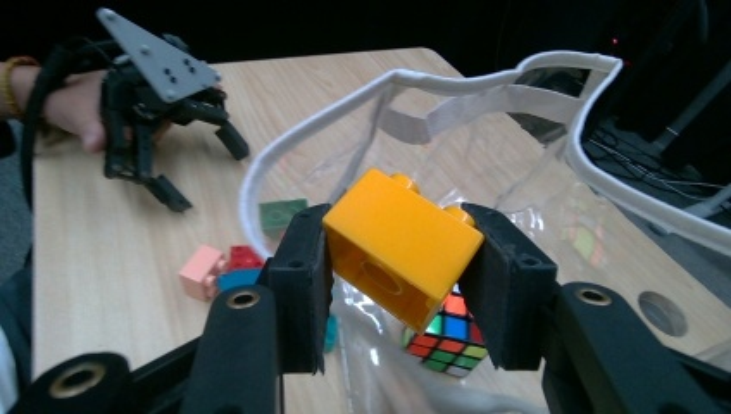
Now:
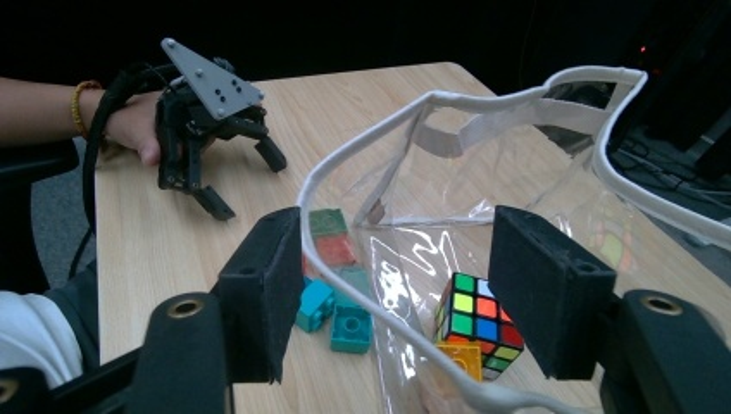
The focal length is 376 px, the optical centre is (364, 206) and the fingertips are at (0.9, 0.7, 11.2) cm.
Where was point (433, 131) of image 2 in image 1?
[399, 115]
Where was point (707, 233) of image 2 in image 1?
[669, 222]
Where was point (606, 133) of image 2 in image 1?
[579, 122]
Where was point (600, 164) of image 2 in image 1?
[574, 154]
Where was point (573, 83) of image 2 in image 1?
[547, 69]
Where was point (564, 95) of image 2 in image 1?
[538, 82]
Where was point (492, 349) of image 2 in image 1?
[460, 348]
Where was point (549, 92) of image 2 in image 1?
[522, 77]
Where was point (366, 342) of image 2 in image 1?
[331, 341]
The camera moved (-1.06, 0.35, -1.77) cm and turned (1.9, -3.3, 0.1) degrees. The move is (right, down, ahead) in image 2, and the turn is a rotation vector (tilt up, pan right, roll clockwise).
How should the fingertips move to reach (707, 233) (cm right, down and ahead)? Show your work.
Match in image 1: (669, 222)
Lens distortion: small
Corrected for the turn = (669, 222) rotated by (-1.9, 3.3, -0.1) degrees = (707, 235)
Shift in y = 235 - 233 = 2 px, too small to triangulate
Depth ≈ 17.4 cm
Right of the camera = (x - centre x) * depth / focal length = (707 - 364) * 17.4 / 376 = 15.9 cm
Down from the camera = (y - centre y) * depth / focal length = (233 - 206) * 17.4 / 376 = 1.2 cm
From the fingertips = (right, down, depth) - fingertips = (15.9, 1.2, 17.4) - (0.9, 0.7, 11.2) = (15.0, 0.5, 6.2) cm
Between the fingers? no
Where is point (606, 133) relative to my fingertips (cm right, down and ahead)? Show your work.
Match in image 1: (579, 122)
Lens distortion: small
Corrected for the turn = (579, 122) rotated by (-1.9, 3.3, -0.1) degrees = (607, 132)
Shift in x = 607 - 606 = 1 px, too small to triangulate
Depth ≈ 23.0 cm
Right of the camera = (x - centre x) * depth / focal length = (606 - 364) * 23.0 / 376 = 14.8 cm
Down from the camera = (y - centre y) * depth / focal length = (133 - 206) * 23.0 / 376 = -4.5 cm
From the fingertips = (right, down, depth) - fingertips = (14.8, -4.5, 23.0) - (0.9, 0.7, 11.2) = (13.9, -5.2, 11.8) cm
Between the fingers? no
